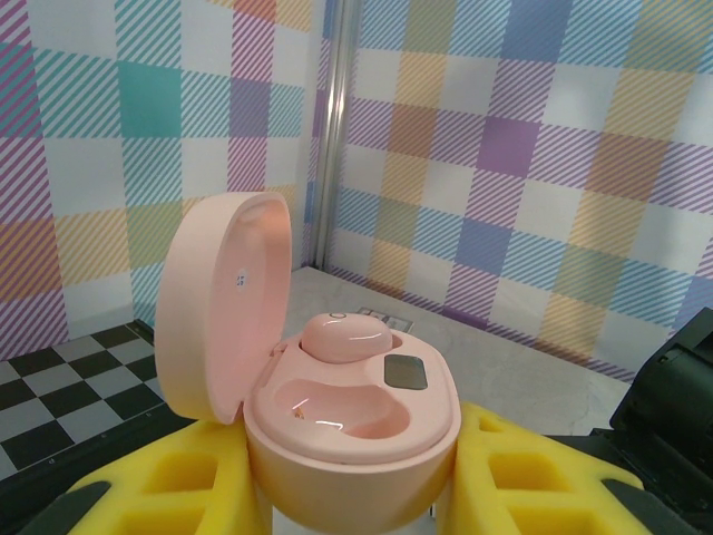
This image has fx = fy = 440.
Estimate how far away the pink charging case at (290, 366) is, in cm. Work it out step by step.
Actual size ≈ 5.5 cm
Edge pixels: (171, 247), (429, 504)
Apparent size = √((429 − 171)² + (504 − 247)²) = 364 px
Depth = focal length × actual size / apparent size = 440 × 5.5 / 364 = 6.6 cm
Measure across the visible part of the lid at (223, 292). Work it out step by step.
Actual size ≈ 3.6 cm
Edge pixels: (204, 420), (239, 193)
Apparent size = √((239 − 204)² + (420 − 193)²) = 230 px
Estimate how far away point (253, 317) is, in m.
0.093
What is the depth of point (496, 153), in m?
0.740
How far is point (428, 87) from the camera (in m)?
0.774
